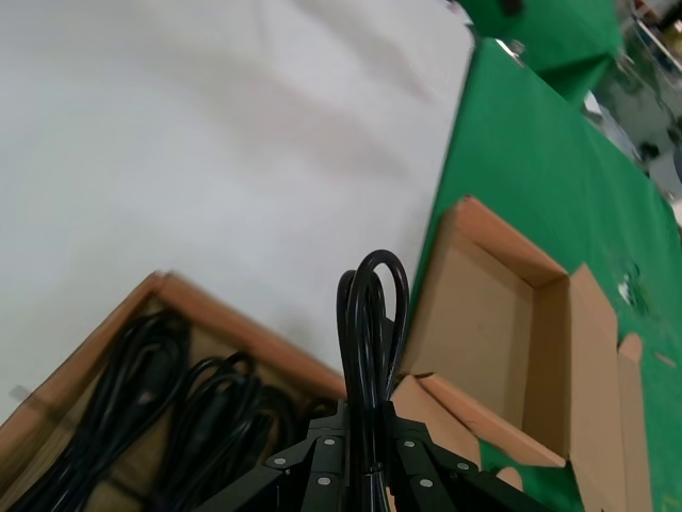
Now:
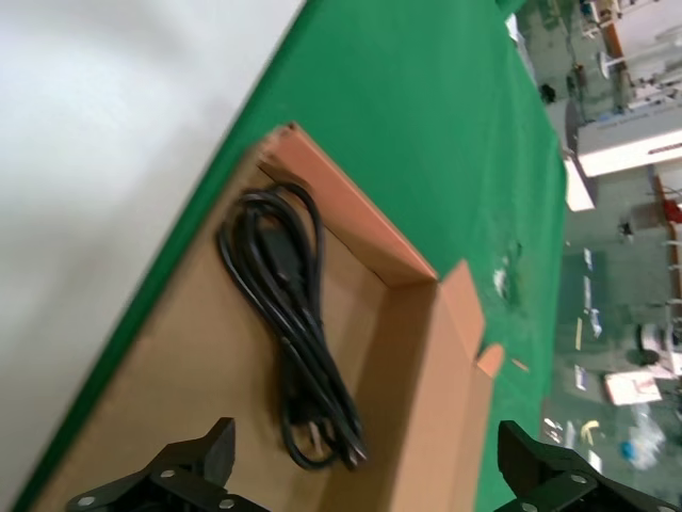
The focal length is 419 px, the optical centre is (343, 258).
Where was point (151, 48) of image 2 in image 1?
[396, 175]
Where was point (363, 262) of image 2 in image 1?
[516, 273]
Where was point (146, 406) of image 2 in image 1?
[428, 334]
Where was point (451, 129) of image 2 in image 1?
[554, 189]
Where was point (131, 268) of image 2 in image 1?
[410, 270]
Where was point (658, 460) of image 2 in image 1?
out of view
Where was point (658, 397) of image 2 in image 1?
out of view
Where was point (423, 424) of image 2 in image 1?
[581, 362]
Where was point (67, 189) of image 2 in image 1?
[383, 237]
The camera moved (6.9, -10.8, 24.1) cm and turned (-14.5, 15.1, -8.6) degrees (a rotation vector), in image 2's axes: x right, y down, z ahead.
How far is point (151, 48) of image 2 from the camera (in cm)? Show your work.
Same point in image 1: (396, 175)
Lens distortion: small
Corrected for the turn = (396, 175) rotated by (14.5, -15.1, 8.6) degrees = (306, 58)
Parallax in x = 306 − 151 = 155 px
Pixels from centre = 306 − 343 = -37 px
Depth = (focal length × move right − pixels from centre × move ahead) ÷ parallax = (419 × 6.9 − (-37) × 24.1) ÷ 155 = (2891.1 − (-891.7)) ÷ 155 = 3782.8 ÷ 155 = 24.4 cm
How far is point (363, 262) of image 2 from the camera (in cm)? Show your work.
Same point in image 1: (516, 273)
Lens distortion: small
Corrected for the turn = (516, 273) rotated by (14.5, -15.1, 8.6) degrees = (402, 185)
Parallax in y = 185 − 262 = -77 px
Pixels from centre = 185 − 258 = -73 px
Depth = (focal length × move down − pixels from centre × move ahead) ÷ parallax = (419 × (-10.8) − (-73) × 24.1) ÷ (-77) = (-4525.2 − (-1759.3)) ÷ (-77) = -2765.9 ÷ (-77) = 35.9 cm
